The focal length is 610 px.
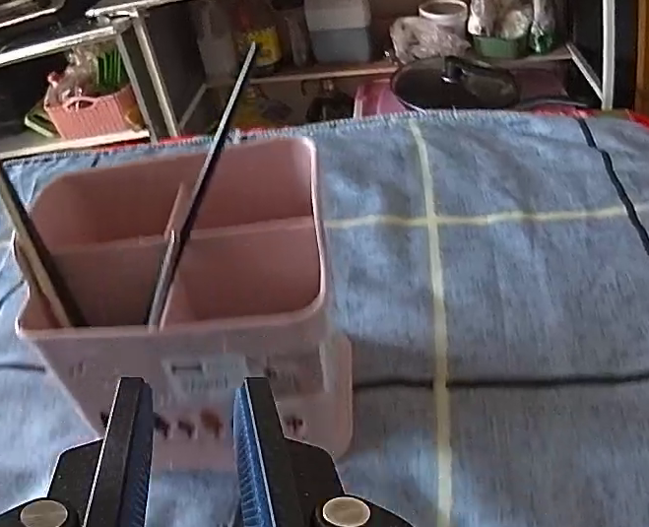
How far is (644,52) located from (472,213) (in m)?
1.098

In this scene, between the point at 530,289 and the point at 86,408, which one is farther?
the point at 530,289

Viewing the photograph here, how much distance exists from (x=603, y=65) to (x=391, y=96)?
0.529m

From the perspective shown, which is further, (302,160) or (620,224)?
(620,224)

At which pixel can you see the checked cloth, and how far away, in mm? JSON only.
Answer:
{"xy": [538, 295], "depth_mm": 380}

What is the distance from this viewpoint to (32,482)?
12.18 inches

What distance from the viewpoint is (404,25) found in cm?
147.0

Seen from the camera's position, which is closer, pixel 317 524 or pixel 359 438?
pixel 317 524

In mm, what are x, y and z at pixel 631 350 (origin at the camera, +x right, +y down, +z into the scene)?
(190, 52, 334)

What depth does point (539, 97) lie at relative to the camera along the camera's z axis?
1363 mm

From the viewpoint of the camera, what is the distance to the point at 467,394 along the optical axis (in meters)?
0.332

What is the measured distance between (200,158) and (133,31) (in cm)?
106.4

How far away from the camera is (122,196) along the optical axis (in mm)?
313

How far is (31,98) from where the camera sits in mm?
1421

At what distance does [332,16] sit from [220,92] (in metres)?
0.378

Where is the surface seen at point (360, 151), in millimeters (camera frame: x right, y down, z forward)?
(34, -99, 539)

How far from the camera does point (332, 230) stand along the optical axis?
46.8 centimetres

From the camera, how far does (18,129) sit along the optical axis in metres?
1.442
